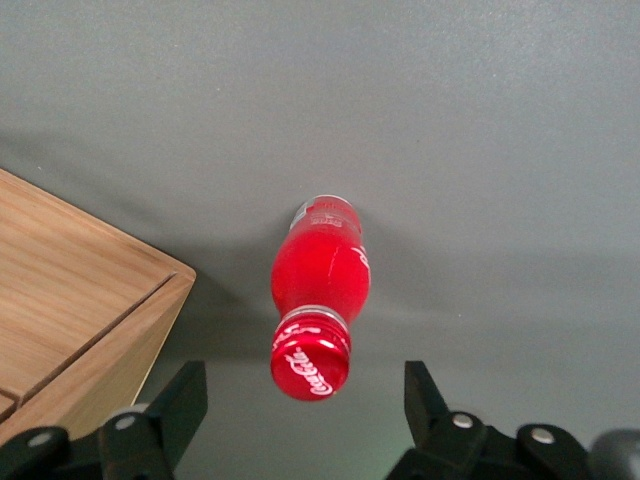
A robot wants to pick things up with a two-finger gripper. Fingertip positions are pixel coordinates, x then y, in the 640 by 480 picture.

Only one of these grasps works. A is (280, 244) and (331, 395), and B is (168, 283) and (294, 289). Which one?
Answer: A

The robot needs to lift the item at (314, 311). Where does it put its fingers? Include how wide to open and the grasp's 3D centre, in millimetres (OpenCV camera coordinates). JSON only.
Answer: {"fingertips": [[252, 319], [374, 328]], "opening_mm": 50, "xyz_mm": [-4, 34, 156]}

